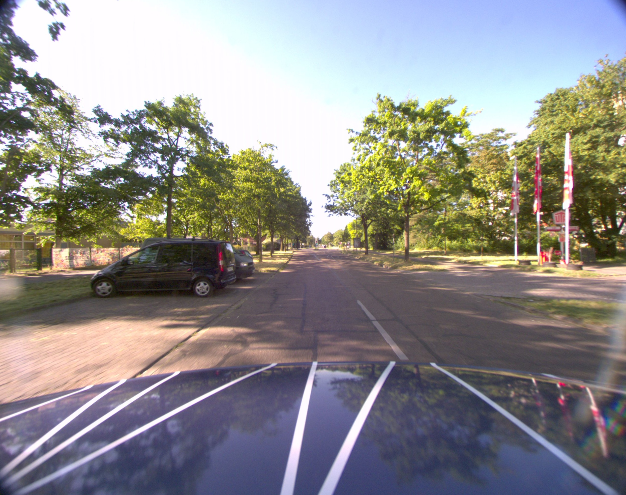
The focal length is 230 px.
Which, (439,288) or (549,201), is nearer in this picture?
(439,288)

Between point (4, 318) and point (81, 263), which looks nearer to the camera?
point (4, 318)

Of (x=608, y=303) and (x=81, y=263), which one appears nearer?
(x=608, y=303)

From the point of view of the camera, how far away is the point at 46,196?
56.5ft

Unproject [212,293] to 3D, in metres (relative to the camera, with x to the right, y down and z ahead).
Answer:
(-3.12, 1.41, 7.17)

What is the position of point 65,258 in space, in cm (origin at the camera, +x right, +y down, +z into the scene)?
(-1713, 75, 1610)

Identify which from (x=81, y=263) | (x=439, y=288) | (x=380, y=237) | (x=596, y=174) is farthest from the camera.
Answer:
(x=380, y=237)

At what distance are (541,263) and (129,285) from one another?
21.7 m

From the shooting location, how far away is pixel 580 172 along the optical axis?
13698 mm

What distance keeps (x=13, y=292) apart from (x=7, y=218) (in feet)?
31.9

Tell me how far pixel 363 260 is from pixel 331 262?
5218 mm

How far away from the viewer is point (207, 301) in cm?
724

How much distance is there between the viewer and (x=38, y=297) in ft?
23.6

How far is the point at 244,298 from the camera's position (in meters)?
7.59

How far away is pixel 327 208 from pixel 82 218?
24819mm

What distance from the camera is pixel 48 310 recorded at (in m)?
5.89

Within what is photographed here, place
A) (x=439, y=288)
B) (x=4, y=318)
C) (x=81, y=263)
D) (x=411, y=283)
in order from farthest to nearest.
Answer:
1. (x=81, y=263)
2. (x=411, y=283)
3. (x=439, y=288)
4. (x=4, y=318)

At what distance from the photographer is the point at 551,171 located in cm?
1538

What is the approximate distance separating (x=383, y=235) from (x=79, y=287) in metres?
54.1

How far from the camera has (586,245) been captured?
15.6 meters

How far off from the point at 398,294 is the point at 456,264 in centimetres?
1436

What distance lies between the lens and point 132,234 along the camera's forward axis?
1199 inches

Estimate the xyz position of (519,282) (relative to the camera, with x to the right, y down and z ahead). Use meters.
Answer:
(9.53, 1.60, 10.45)
